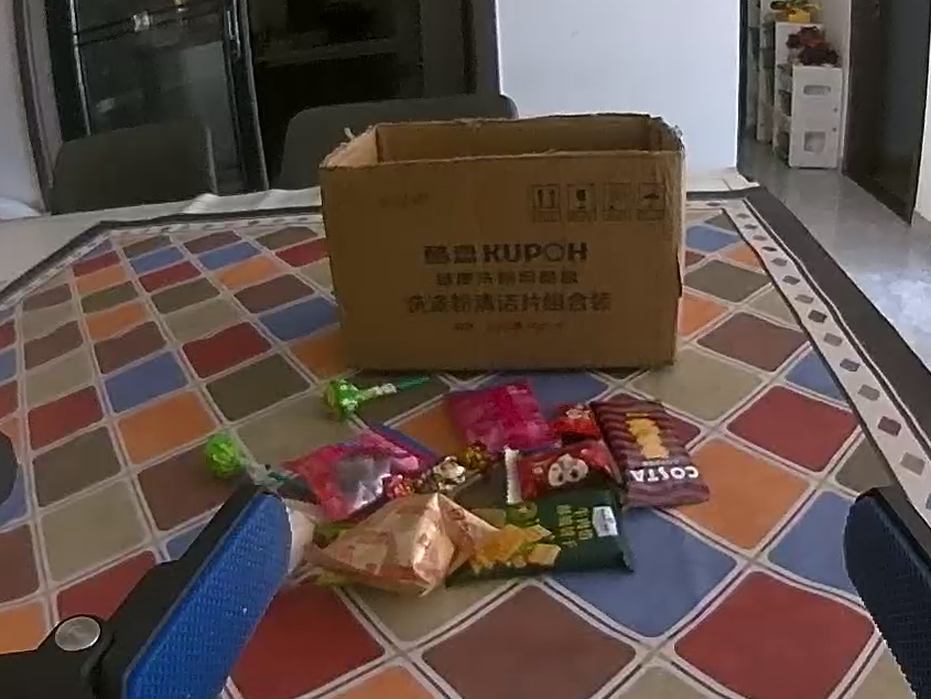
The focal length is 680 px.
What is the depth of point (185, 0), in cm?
163.6
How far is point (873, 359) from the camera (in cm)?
46.1
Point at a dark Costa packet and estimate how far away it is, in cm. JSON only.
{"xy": [658, 475], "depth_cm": 35.0}
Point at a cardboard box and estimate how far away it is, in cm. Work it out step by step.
Position in the image: (480, 242)
Opposite edges: (330, 250), (681, 238)
Apparent span = √((681 - 330)² + (250 - 238)²) = 351 px
Physical span ≈ 22.6 cm
Depth = focal length · physical span / apparent span = 680 · 22.6 / 351 = 43.8 cm
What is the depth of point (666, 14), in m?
1.560
